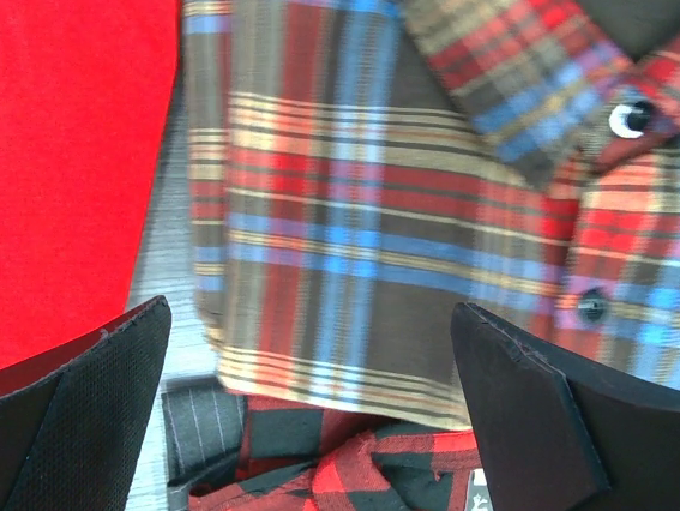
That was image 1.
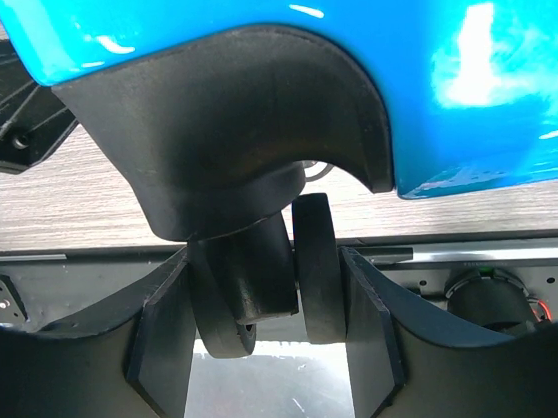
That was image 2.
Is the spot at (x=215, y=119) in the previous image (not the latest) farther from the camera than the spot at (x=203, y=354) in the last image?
no
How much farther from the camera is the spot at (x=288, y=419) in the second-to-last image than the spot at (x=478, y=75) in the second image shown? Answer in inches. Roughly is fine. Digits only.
7
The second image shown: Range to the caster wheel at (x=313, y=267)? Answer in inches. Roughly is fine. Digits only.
5
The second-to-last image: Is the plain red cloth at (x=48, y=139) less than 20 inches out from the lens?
yes
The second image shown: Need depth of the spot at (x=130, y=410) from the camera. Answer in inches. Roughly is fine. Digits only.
3
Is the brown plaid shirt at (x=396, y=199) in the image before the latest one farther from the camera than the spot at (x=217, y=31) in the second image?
yes
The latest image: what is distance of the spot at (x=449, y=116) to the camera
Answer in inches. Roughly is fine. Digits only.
3
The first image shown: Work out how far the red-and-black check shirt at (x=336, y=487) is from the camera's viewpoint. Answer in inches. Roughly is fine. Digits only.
9
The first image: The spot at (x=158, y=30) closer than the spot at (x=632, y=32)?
no
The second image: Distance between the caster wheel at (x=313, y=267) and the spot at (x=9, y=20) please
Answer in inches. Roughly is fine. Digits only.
4
